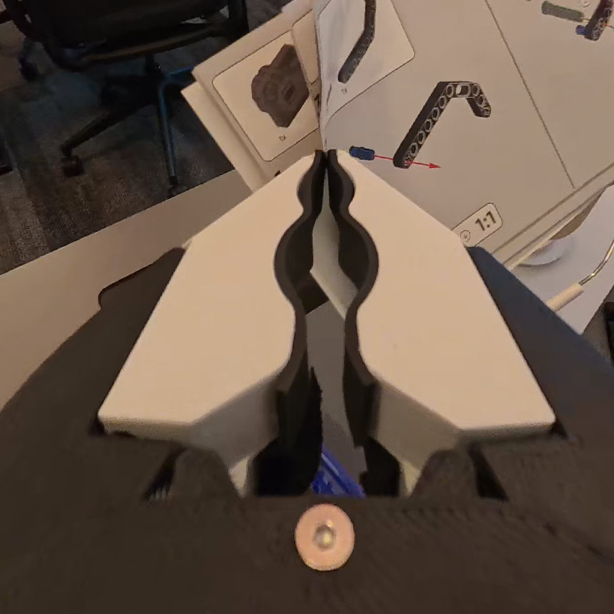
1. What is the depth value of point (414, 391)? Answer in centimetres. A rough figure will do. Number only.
7
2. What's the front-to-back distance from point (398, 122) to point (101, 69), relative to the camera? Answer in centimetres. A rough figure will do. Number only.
166
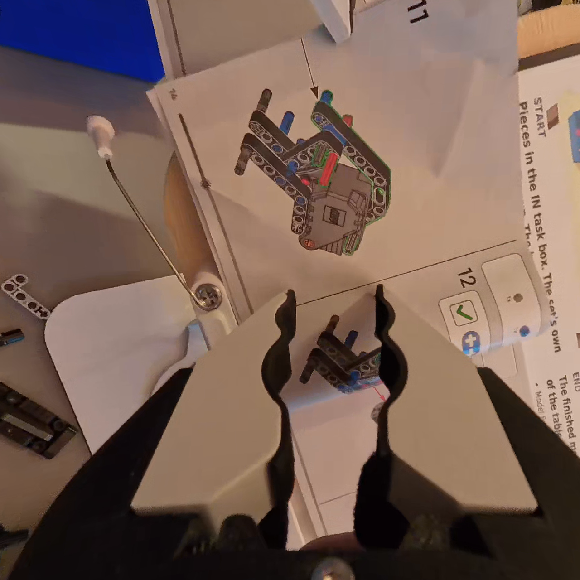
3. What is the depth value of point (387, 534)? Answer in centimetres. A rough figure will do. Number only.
16
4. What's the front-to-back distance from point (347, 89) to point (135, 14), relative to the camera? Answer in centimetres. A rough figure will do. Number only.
12
